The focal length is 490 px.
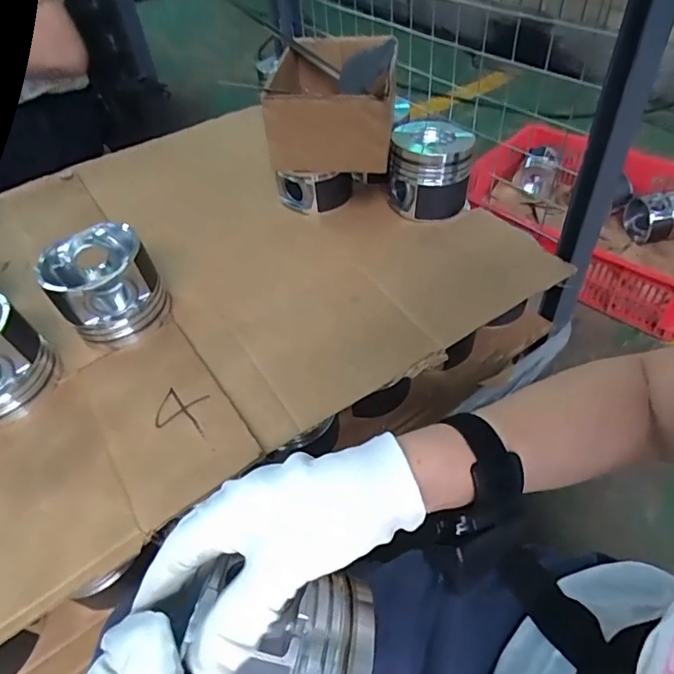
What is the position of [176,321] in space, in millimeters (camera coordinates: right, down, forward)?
(-191, -19, 590)

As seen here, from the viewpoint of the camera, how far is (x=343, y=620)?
0.290 m

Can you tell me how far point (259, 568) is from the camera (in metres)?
0.252

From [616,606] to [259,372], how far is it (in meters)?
0.362

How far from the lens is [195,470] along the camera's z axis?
0.455 meters

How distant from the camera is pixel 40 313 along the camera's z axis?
25.10 inches

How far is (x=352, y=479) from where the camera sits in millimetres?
266

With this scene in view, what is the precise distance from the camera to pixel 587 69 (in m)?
1.765

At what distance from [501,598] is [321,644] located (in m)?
0.158

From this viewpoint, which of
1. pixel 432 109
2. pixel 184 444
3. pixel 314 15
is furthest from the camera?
pixel 432 109

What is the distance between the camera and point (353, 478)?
0.872ft

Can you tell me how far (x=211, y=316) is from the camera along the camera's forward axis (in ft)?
1.938

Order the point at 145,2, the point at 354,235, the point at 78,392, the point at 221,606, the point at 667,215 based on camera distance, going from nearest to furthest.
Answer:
the point at 221,606, the point at 78,392, the point at 354,235, the point at 667,215, the point at 145,2

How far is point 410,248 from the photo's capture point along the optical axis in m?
0.690

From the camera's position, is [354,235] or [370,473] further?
[354,235]

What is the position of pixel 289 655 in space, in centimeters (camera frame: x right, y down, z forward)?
(-2.4, 16.2, 25.1)

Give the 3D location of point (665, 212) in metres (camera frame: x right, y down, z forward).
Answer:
(0.775, -0.293, 1.168)

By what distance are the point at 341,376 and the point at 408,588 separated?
22.3 cm

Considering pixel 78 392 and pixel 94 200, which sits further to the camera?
pixel 94 200

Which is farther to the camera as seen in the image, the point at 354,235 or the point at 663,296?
the point at 663,296

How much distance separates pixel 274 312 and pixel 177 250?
18.4 cm

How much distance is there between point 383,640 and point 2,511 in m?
0.362

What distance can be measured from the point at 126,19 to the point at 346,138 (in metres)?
1.067
